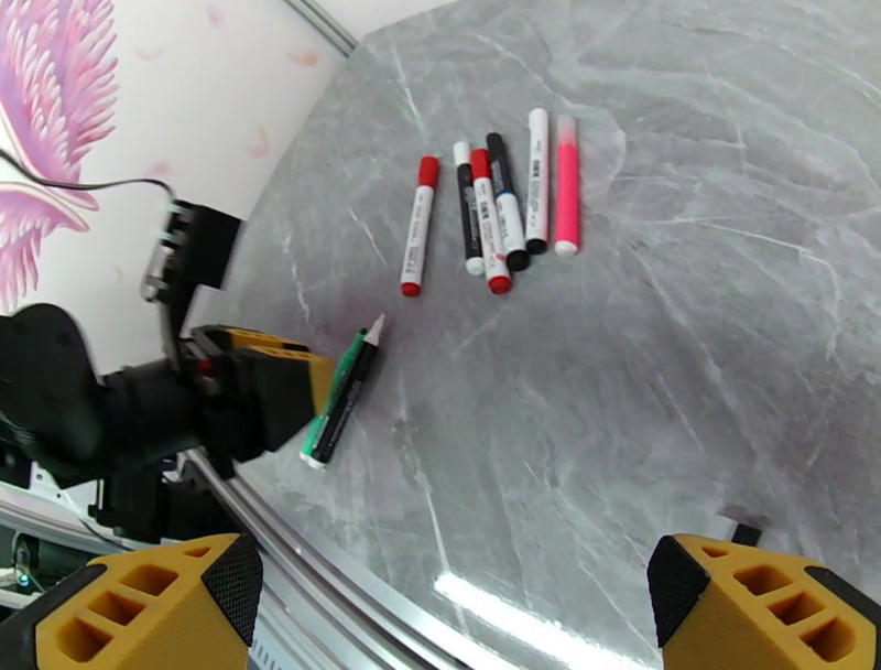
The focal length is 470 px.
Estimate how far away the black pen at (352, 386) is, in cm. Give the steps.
True span ~ 13.7 cm
Edges: (314, 468), (384, 319)
Span in pixels = sqrt((384 - 314)**2 + (468 - 319)**2) = 165 px
Depth = focal length * true span / span in pixels = 470 * 13.7 / 165 = 39.0 cm
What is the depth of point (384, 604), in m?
0.29
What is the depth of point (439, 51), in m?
0.53
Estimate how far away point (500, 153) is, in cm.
37.0
